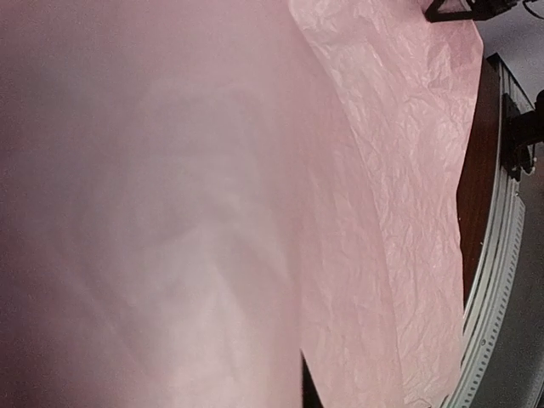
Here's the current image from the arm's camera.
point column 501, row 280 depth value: 36.6cm
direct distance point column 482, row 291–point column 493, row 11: 38.0cm
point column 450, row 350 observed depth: 31.3cm
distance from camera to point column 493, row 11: 20.3cm
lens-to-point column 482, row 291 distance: 34.6cm
